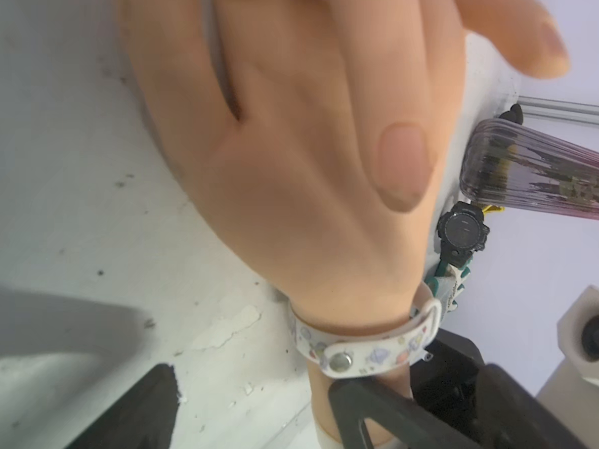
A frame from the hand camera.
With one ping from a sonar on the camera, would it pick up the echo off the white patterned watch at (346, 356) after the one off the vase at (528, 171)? no
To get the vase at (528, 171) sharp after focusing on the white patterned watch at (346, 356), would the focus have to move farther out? yes
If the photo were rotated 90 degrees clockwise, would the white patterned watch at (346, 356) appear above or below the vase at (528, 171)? above
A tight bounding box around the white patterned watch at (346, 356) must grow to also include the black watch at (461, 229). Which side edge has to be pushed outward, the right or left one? right
